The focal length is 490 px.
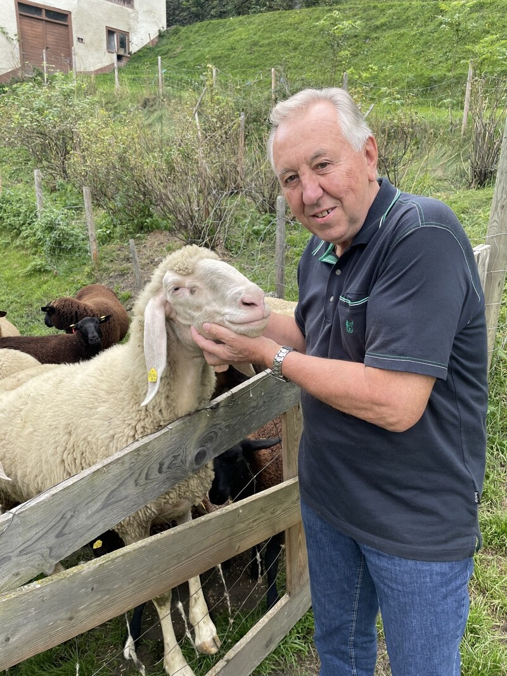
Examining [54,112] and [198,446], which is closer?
[198,446]

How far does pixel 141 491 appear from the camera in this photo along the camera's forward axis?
1638 millimetres

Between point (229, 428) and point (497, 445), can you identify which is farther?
point (497, 445)

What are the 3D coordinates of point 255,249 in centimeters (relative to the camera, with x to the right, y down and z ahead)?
(3, -144, 788)

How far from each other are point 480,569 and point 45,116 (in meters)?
13.8

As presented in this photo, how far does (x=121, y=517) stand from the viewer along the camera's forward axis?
1.61 metres

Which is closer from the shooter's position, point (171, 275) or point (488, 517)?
point (171, 275)

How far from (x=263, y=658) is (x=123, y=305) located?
6.15 metres

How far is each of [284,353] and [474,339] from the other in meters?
0.57

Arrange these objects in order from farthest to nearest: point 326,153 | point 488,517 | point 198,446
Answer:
1. point 488,517
2. point 198,446
3. point 326,153

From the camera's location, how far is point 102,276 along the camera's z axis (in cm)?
854

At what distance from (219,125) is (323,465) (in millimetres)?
8477

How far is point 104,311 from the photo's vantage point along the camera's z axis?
21.1ft

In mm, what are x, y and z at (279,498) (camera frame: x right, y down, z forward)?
(121, 755, 2293)

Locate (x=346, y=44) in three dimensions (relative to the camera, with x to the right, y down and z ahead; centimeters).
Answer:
(383, -1204, 1992)

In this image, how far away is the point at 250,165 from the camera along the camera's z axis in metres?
8.38

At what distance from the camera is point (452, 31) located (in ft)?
54.4

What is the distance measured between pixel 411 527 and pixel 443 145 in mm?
10252

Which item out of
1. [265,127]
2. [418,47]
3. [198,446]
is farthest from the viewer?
[418,47]

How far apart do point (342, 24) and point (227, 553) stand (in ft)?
45.1

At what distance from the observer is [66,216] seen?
9820 mm

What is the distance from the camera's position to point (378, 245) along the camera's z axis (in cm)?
144

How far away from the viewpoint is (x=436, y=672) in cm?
155
